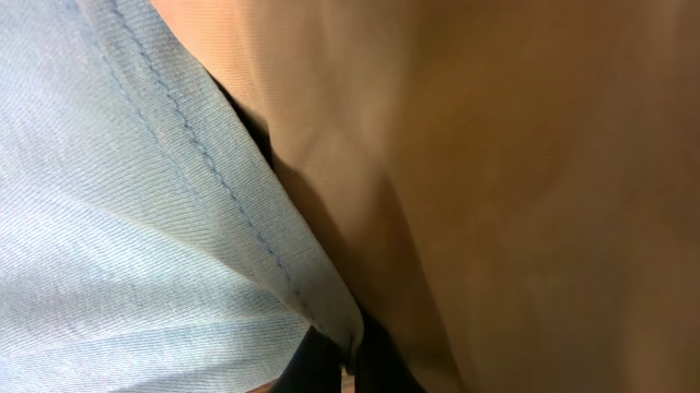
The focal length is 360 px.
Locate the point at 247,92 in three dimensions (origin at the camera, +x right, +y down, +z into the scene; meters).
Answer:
(-0.023, -0.024, 0.082)

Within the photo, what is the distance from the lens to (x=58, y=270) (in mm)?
104

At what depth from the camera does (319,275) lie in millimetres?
90

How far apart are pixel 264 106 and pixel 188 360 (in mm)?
82

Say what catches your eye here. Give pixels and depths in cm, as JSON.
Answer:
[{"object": "tan cloth", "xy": [525, 164], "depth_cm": 7.7}, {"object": "blue shirt", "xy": [109, 218], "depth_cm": 9.6}]

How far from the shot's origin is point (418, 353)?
0.093 metres

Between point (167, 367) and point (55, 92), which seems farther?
point (167, 367)

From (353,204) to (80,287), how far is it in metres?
0.088

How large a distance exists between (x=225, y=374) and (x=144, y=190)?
0.199 ft

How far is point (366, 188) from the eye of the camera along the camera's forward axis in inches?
3.37

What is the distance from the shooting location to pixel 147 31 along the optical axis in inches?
3.09

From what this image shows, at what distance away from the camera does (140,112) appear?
0.275ft

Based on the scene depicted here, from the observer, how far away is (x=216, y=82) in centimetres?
8.5

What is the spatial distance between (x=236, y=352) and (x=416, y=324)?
0.175 ft

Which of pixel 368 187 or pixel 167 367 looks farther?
pixel 167 367

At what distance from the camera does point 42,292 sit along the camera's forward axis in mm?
107

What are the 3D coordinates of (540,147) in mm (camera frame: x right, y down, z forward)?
(42, -10, 76)
